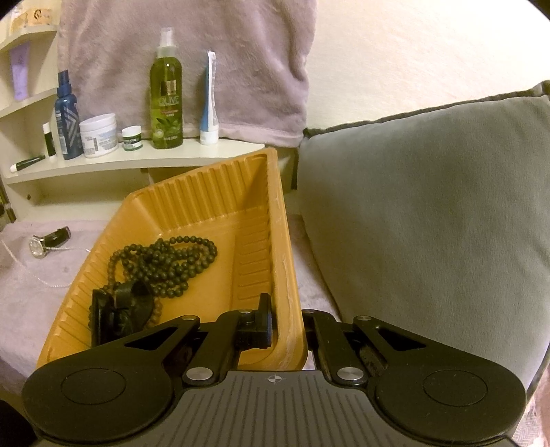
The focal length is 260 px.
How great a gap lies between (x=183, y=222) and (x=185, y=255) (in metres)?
0.078

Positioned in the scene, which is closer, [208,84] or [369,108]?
[208,84]

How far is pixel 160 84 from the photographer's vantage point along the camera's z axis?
0.276 m

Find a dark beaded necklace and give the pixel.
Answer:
(168, 261)

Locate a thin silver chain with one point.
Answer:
(52, 284)

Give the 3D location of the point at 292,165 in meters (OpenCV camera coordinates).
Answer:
(0.025, -0.122, 0.423)

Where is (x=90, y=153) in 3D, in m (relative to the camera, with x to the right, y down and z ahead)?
(-0.287, -0.130, 0.300)

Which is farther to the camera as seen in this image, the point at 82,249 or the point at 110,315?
the point at 82,249

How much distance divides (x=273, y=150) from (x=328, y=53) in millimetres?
227

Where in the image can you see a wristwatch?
(45, 242)

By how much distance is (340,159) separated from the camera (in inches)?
10.48

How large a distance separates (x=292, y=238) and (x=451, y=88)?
17.97 inches

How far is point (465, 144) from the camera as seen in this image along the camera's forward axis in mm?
147

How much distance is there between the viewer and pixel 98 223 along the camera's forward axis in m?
0.333

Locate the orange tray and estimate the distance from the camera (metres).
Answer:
[287, 261], 0.126 metres

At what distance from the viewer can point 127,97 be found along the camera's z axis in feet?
1.004

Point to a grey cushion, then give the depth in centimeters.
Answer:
[430,213], 17.1 centimeters

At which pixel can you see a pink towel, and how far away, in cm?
[206,62], 29.5 cm

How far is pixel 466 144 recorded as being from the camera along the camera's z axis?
14.6 cm

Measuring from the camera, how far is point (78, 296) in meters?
0.161

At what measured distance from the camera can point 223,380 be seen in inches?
2.14

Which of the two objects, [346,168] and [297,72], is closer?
[346,168]

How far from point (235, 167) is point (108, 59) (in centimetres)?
28.5
